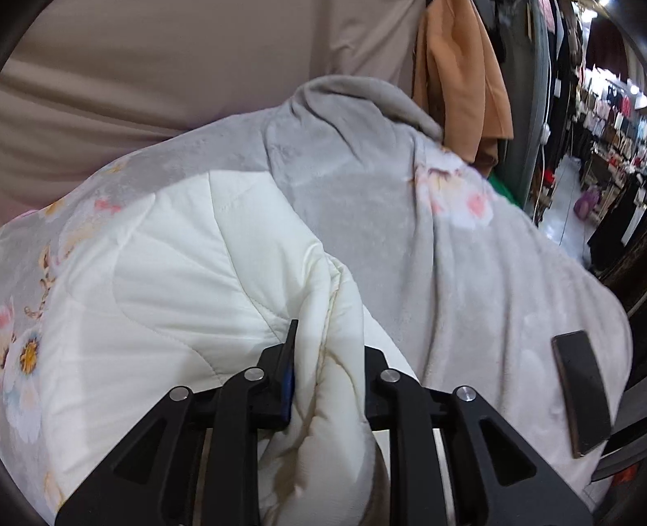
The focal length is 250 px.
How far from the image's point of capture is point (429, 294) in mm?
239

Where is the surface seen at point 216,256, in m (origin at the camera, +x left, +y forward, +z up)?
(0.071, 0.156, 0.005)

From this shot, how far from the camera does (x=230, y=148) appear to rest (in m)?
0.402

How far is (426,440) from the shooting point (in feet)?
0.149

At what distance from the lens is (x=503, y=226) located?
12.90 inches

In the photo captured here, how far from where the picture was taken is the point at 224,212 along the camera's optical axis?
159mm

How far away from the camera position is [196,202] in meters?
0.162

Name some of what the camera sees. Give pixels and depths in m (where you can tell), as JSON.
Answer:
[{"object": "dark phone", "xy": [580, 389]}, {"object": "orange garment", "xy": [458, 70], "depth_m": 0.402}, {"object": "grey floral blanket", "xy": [364, 209], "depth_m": 0.332}, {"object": "white quilted garment", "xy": [180, 275], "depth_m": 0.151}, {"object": "tan cloth backdrop", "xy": [160, 79], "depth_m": 0.314}]

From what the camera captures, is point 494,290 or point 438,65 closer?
point 494,290

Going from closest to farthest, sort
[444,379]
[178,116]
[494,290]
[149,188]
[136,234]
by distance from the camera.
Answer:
[136,234]
[444,379]
[494,290]
[149,188]
[178,116]

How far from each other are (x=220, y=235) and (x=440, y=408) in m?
0.155

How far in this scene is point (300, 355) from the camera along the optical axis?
85 millimetres

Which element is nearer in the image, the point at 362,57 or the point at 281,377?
the point at 281,377

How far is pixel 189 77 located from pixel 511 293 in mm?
659

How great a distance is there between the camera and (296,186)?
1.139 ft

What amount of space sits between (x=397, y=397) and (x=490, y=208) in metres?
0.419

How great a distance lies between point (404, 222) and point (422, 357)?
18.4cm

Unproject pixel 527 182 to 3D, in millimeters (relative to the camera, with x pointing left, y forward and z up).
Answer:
(-638, 562, 252)
